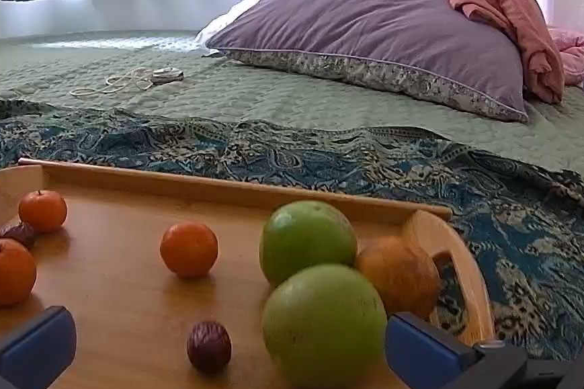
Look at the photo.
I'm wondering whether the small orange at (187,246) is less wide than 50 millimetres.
yes
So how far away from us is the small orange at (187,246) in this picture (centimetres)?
29.6 centimetres
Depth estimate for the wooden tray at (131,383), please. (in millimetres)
224 millimetres
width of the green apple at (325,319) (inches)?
2.1 inches
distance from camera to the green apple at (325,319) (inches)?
7.9 inches
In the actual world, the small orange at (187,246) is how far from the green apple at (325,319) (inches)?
4.6 inches
